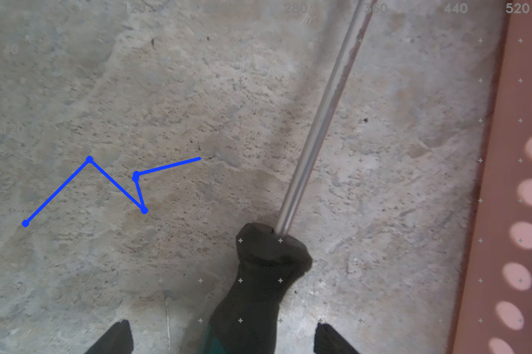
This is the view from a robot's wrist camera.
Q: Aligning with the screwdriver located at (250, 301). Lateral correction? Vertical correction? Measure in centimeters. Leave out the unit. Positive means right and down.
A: [0.9, -0.7]
